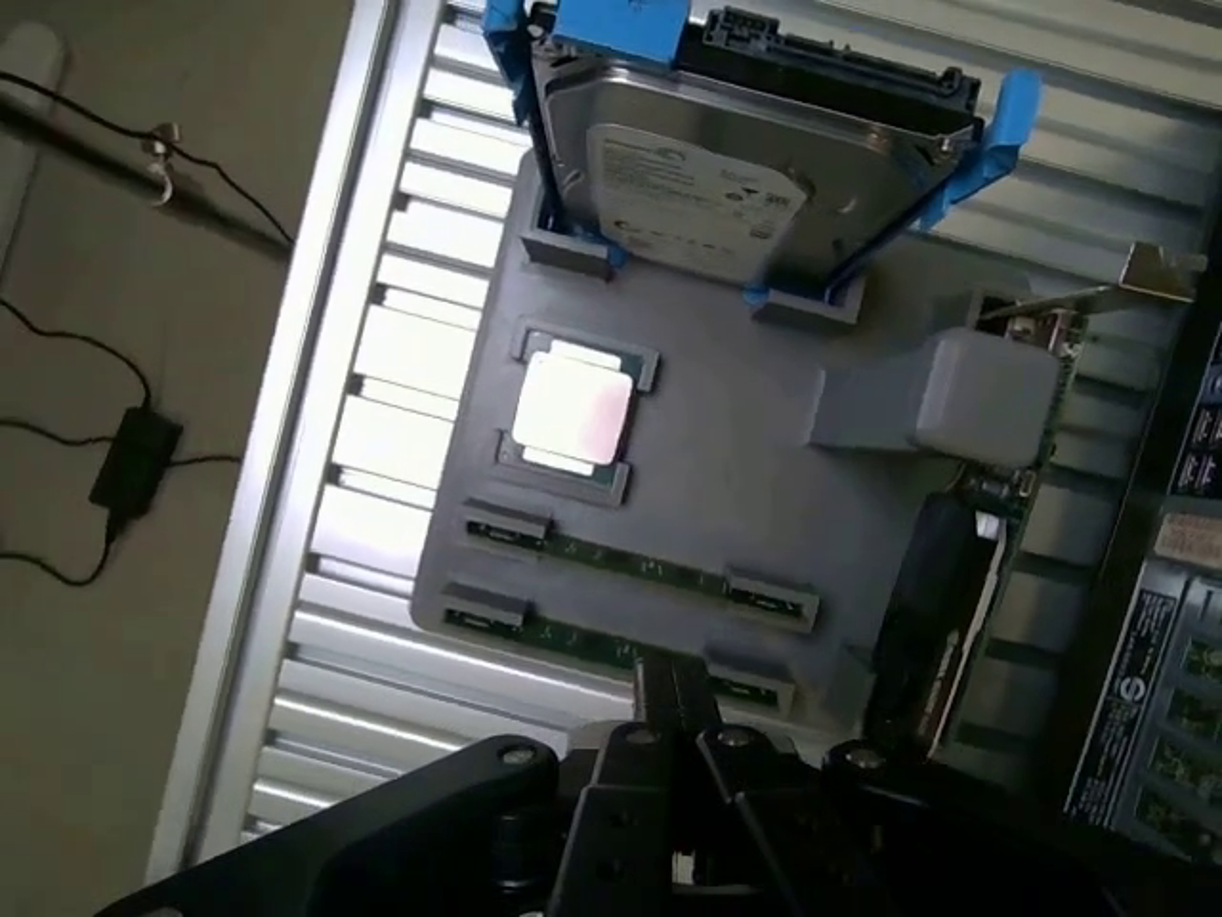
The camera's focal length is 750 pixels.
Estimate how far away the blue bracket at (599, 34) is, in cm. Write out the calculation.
Real size: about 2.6 cm
Endpoints: (554, 34), (680, 34)
Size in the image = 680 - 554 = 126 px
Depth = focal length * real size / size in the image = 750 * 2.6 / 126 = 15.5 cm
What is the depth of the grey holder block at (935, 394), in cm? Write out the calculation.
Real size: about 2.9 cm
Endpoints: (929, 452), (942, 330)
Size in the image = sqrt((942 - 929)^2 + (452 - 330)^2) = 123 px
Depth = focal length * real size / size in the image = 750 * 2.9 / 123 = 17.7 cm
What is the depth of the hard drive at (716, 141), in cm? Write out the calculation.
Real size: about 10.3 cm
Endpoints: (533, 92), (933, 200)
Size in the image = sqrt((933 - 533)^2 + (200 - 92)^2) = 414 px
Depth = focal length * real size / size in the image = 750 * 10.3 / 414 = 18.7 cm
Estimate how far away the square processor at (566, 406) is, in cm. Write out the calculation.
Real size: about 4.2 cm
Endpoints: (522, 395), (625, 422)
Size in the image = sqrt((625 - 522)^2 + (422 - 395)^2) = 106 px
Depth = focal length * real size / size in the image = 750 * 4.2 / 106 = 29.7 cm
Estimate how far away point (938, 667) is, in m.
0.24
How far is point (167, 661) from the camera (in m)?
1.19
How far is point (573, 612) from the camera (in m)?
0.32
